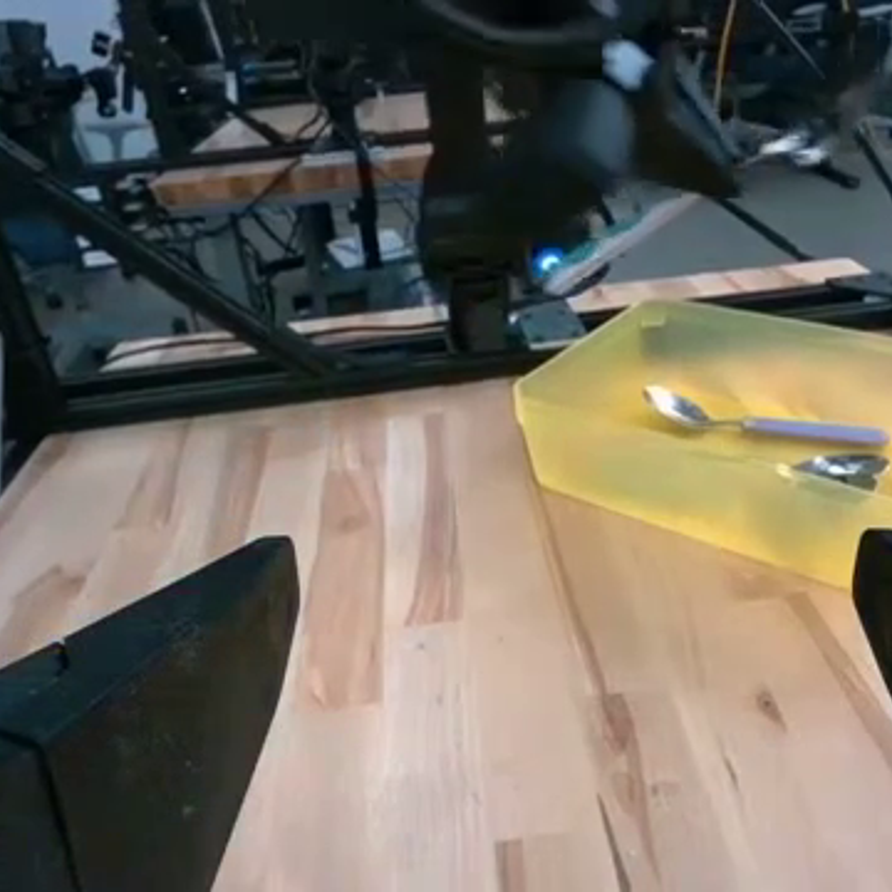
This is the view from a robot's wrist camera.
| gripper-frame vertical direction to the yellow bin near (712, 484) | Down |
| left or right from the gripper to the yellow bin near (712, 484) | Right |
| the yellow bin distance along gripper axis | 30.3 centimeters |
